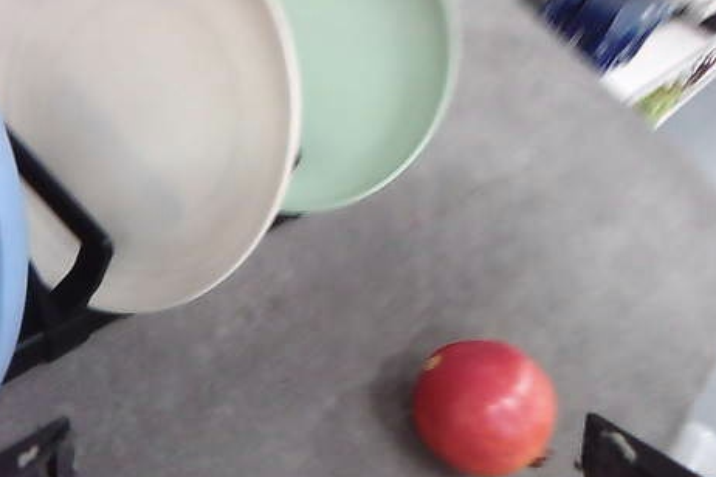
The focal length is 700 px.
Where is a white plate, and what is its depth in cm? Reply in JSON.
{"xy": [126, 33], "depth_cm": 36.8}
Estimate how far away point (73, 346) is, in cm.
37.6
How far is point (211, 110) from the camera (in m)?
0.358
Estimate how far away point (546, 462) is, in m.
0.475
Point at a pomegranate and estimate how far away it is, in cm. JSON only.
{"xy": [484, 397], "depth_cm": 39.5}
